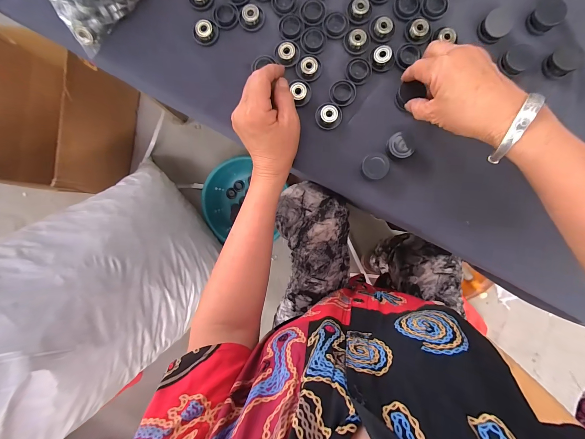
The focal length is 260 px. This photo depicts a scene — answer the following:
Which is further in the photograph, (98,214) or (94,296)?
(98,214)

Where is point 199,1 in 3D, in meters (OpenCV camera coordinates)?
(-0.123, -0.286, 0.343)

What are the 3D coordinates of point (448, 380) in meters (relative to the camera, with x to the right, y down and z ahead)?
(0.126, 0.130, 0.211)

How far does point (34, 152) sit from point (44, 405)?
2.266ft

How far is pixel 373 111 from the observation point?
1.117 feet

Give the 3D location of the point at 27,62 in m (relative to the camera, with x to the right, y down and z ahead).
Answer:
(-0.763, -0.453, 0.749)

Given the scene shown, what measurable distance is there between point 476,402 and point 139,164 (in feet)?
3.135

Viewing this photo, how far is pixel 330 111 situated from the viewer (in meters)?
0.333

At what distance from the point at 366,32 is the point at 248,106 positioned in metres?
0.196

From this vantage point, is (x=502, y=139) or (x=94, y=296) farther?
(x=94, y=296)

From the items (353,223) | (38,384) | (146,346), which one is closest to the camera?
(38,384)

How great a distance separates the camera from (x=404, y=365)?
231 millimetres

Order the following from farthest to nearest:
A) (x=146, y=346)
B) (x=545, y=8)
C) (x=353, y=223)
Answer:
(x=353, y=223), (x=146, y=346), (x=545, y=8)

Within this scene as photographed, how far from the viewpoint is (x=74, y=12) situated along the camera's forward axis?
324 millimetres

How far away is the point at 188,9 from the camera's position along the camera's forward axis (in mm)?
343

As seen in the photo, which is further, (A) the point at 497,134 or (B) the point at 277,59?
(B) the point at 277,59

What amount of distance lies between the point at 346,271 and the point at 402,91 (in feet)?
0.908

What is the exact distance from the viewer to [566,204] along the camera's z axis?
23.3 cm

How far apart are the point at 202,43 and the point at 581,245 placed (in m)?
0.475

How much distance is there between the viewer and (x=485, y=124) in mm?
239

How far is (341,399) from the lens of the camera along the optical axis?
0.207 metres

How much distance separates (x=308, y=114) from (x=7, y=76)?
35.67 inches

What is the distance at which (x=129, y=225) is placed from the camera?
0.550 meters
